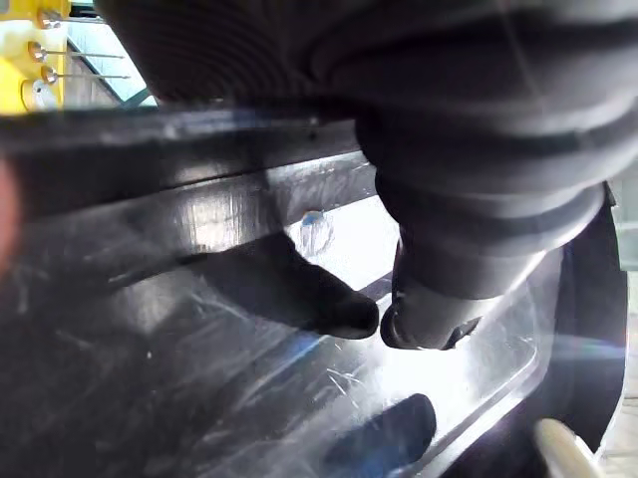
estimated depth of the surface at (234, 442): 9cm.
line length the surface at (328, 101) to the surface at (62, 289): 8cm.
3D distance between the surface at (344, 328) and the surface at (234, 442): 5cm.
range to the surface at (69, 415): 7cm.
